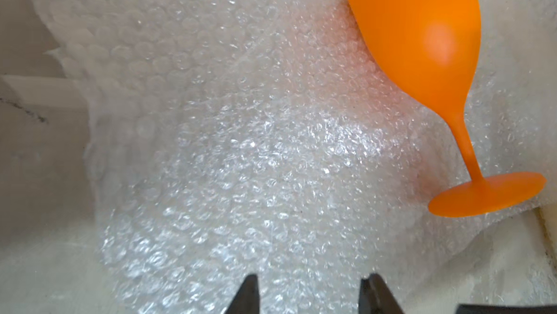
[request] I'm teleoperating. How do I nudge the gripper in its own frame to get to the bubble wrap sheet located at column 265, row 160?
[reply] Shift 2.9 centimeters to the left, 2.4 centimeters down and 9.9 centimeters forward.
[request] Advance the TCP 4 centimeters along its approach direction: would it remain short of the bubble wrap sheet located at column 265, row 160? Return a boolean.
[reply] true
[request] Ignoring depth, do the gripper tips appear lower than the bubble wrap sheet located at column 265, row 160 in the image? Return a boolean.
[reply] True.
